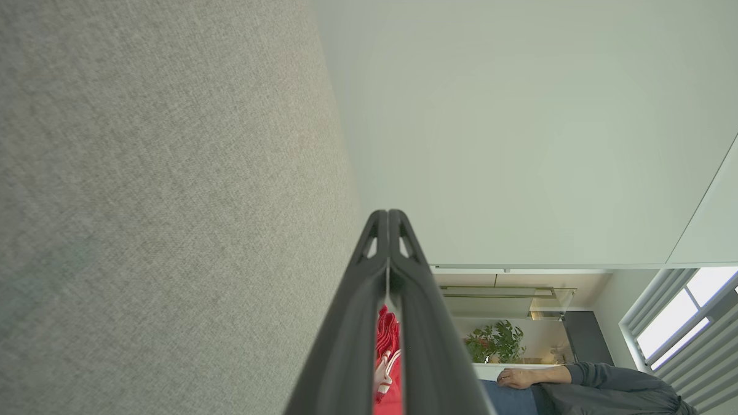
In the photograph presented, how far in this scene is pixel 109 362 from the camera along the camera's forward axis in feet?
0.40

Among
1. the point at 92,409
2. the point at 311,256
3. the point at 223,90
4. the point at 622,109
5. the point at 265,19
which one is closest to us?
the point at 92,409

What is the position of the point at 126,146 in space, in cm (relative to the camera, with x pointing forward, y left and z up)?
(12.3, 10.0, 2.5)

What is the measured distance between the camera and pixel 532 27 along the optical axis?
18.96 inches

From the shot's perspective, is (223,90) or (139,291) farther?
(223,90)

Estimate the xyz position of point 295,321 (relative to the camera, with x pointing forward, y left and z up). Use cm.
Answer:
(25.4, 6.2, -9.6)

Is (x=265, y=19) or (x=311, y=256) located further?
(x=311, y=256)

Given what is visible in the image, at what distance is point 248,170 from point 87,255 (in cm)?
9.7

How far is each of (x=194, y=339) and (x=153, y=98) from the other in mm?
122

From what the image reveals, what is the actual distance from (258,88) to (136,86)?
0.285ft

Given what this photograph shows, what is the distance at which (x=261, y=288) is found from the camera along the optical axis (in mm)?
210

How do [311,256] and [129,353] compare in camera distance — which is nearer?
[129,353]

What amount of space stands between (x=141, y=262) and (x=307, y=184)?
15.5 centimetres

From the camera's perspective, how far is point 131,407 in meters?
0.13

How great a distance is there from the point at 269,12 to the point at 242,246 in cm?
17.2

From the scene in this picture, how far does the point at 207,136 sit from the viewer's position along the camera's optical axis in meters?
0.16

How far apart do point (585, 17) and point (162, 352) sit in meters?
0.67

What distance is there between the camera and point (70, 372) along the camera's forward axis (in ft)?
0.36

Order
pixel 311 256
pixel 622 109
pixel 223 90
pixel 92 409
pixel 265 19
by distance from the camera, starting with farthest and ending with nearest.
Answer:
pixel 622 109 → pixel 311 256 → pixel 265 19 → pixel 223 90 → pixel 92 409

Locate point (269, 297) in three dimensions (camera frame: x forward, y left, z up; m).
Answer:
(0.219, 0.072, -0.066)

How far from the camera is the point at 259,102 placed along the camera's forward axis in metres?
0.21

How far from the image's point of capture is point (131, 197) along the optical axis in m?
0.13

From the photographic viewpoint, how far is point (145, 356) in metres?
0.14
